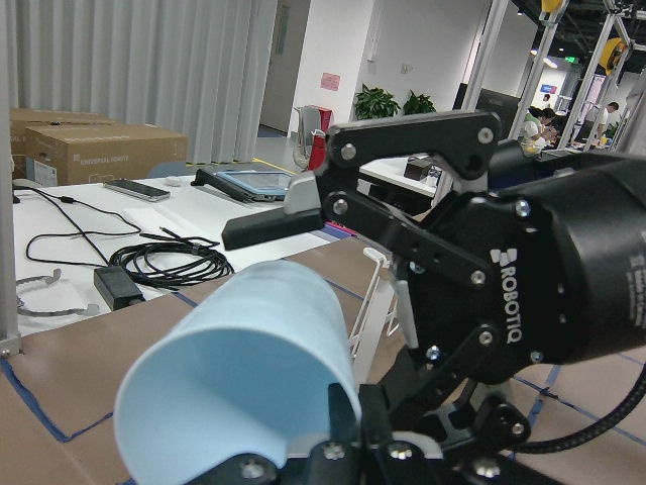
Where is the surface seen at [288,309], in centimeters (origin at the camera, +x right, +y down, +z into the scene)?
(-1.2, 2.1, 15.0)

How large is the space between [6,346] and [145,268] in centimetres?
40.5

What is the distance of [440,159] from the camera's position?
0.570 feet

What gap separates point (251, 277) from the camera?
0.182 m

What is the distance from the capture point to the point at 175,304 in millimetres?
649

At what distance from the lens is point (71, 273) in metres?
0.814

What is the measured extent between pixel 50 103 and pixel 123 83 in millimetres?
548

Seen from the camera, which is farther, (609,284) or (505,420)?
(505,420)

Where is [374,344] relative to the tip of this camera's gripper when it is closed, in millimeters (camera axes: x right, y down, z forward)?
(40, 48, 336)

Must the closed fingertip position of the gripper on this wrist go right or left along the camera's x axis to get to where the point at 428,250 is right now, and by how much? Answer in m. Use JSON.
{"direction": "right", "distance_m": 0.026}

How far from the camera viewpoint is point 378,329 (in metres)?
0.490

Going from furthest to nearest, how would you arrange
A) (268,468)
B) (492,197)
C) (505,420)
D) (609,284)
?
(505,420) → (492,197) → (609,284) → (268,468)

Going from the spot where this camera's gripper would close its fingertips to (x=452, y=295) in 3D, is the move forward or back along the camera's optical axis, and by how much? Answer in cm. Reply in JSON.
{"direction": "forward", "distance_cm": 2.6}

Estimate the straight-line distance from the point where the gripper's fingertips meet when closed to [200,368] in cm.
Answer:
6.1

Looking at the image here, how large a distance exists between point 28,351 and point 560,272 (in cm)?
53.2

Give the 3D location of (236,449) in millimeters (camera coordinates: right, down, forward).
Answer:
(-32, 74, 169)

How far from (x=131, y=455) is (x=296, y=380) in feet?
0.224

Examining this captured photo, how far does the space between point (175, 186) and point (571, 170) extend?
4.239ft

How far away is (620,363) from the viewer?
0.759 meters

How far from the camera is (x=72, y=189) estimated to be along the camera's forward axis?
1.182 meters

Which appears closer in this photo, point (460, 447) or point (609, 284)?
point (609, 284)

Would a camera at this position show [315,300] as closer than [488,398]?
Yes

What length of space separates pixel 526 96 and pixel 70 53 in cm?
303.2

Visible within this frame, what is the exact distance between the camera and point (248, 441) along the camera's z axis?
171mm

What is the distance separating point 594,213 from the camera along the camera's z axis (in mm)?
167

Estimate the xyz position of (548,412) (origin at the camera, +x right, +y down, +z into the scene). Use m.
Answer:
(0.285, 0.215, 0.598)

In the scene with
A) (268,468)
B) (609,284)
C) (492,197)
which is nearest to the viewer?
(268,468)
